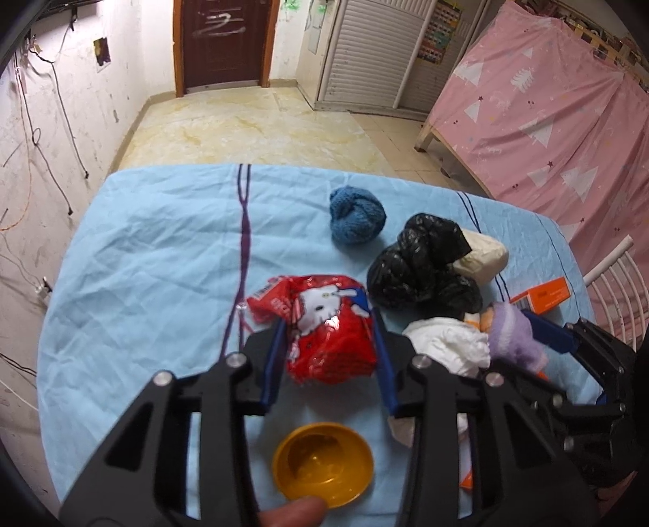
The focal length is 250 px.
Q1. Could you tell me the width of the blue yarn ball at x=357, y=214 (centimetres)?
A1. roughly 3 cm

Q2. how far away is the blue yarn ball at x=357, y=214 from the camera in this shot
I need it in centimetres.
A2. roughly 15 cm

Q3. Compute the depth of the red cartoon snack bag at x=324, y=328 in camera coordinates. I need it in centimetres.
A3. roughly 10 cm

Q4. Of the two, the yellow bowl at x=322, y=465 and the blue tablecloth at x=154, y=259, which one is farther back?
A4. the blue tablecloth

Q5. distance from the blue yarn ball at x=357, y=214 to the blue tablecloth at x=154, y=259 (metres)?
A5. roughly 0.13 m

